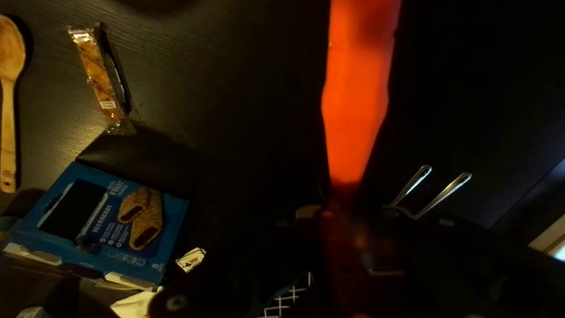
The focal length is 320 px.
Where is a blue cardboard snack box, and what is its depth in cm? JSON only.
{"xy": [106, 225], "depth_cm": 48.6}
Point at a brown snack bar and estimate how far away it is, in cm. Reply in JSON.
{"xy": [98, 73], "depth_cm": 43.9}
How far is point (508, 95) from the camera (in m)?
0.492
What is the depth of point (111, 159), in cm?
54.0
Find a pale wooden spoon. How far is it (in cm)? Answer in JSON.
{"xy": [8, 96], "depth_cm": 47.0}
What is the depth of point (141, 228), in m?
0.508
